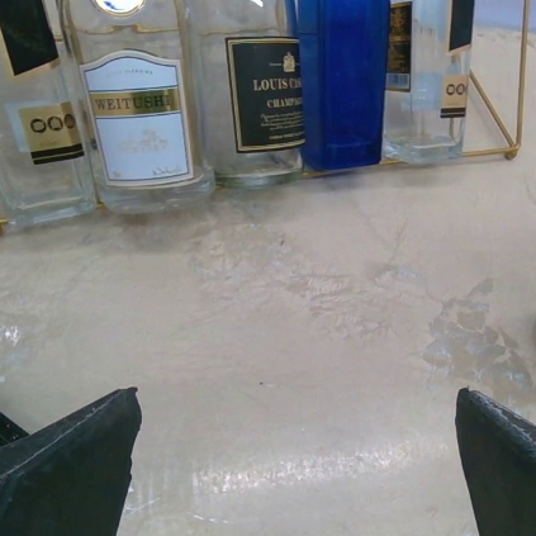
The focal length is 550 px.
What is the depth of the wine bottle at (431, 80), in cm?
51.0
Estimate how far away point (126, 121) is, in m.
0.358
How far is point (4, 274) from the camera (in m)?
0.400
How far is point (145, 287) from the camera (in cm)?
42.5
